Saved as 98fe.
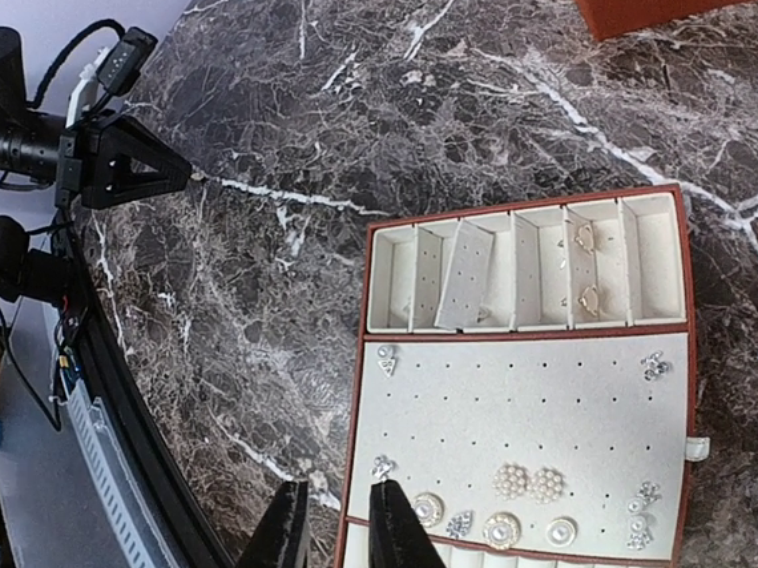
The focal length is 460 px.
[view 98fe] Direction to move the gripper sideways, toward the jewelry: right.
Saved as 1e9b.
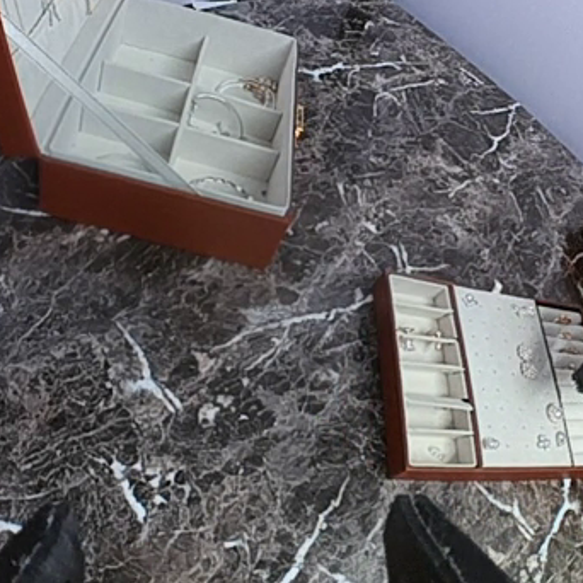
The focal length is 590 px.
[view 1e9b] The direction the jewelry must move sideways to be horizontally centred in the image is right.
